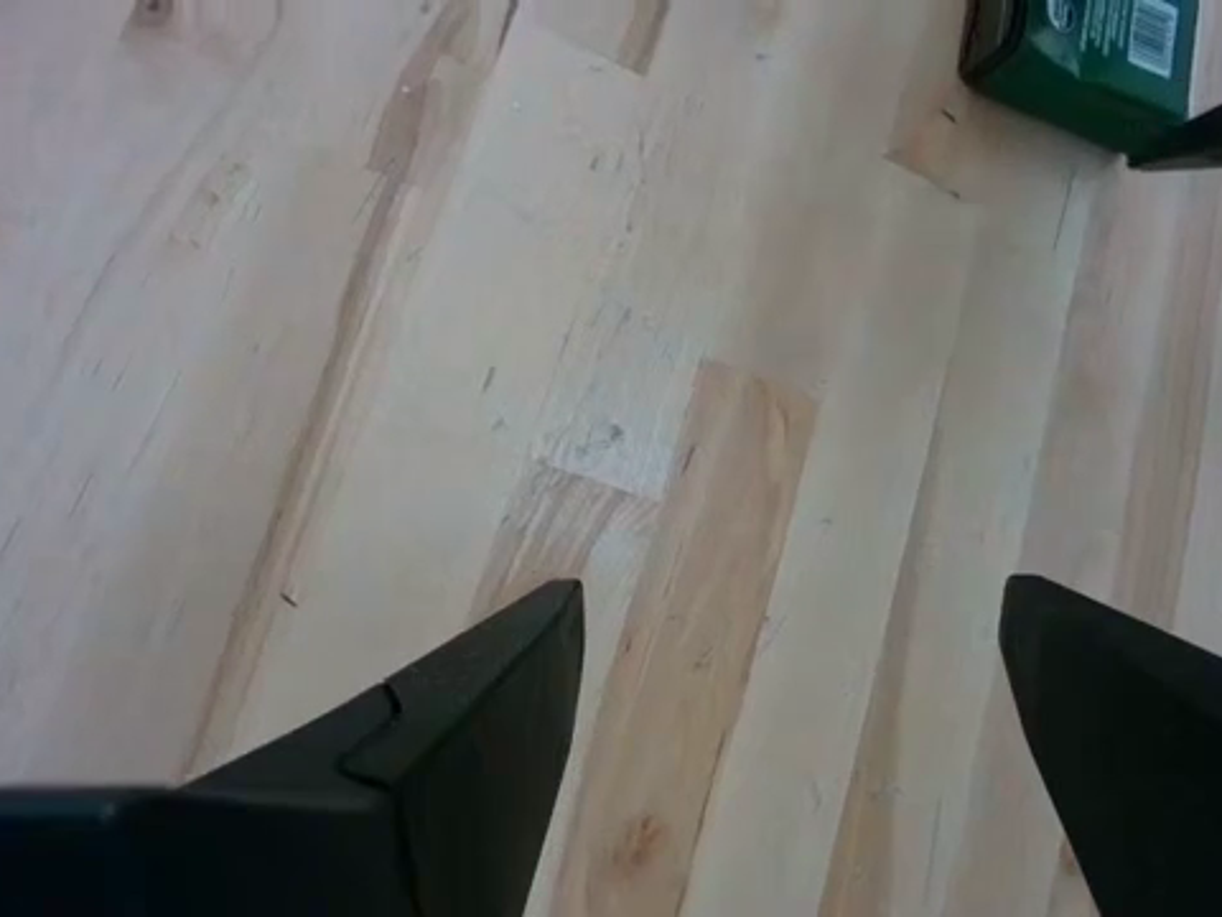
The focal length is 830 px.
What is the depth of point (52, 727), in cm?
19.8
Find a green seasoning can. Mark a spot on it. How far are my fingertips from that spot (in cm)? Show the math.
Where the fingertips would meet: at (799, 610), depth ~ 11.0 cm
Green seasoning can: at (1080, 62), depth ~ 28.9 cm
Ahead = object depth - fingertip depth = 28.9 - 11.0 = 17.9 cm
Right of the fingertips ~ 11.6 cm
Down from the fingertips ~ -16.2 cm
Total distance = sqrt(ahead**2 + right**2 + down**2) = sqrt(17.9**2 + 11.6**2 + (-16.2)**2) = 26.8 cm
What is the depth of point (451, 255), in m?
0.239
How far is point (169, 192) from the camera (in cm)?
21.5
